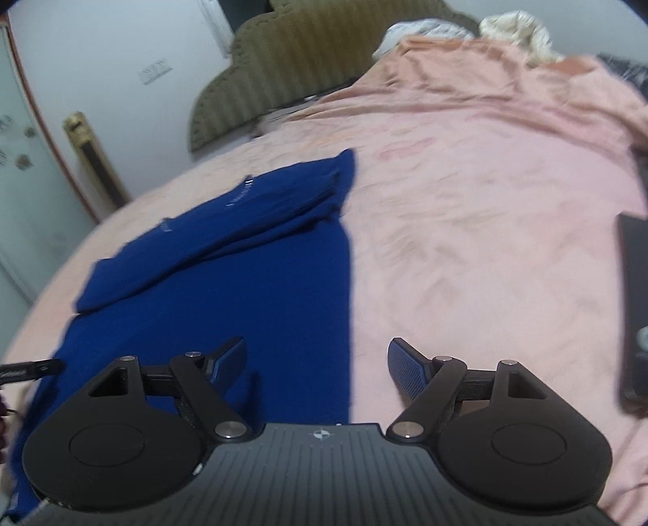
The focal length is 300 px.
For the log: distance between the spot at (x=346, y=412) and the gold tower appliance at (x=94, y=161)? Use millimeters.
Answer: 1589mm or so.
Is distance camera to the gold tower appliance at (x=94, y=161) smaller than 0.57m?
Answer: no
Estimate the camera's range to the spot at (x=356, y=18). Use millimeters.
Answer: Maybe 1214mm.
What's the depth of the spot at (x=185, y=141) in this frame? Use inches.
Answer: That's 55.2in.
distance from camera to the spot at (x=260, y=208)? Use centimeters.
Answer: Approximately 33.6cm.
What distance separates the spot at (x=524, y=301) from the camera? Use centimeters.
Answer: About 14.1cm from the camera.
